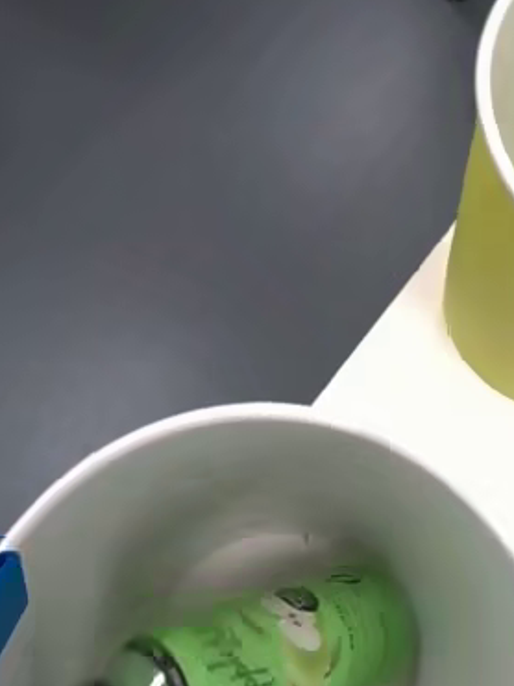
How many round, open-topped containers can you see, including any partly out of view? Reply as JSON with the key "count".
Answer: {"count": 2}
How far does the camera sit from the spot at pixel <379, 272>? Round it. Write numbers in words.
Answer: One hundred thirty-three centimetres
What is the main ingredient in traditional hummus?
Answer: Chickpeas
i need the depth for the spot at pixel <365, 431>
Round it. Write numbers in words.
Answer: Twenty-five centimetres
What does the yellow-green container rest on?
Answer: It rests on a flat white surface.
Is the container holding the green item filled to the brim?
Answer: No, it is mostly empty.
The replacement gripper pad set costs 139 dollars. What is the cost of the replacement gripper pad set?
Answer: The replacement gripper pad set costs 139 dollars.
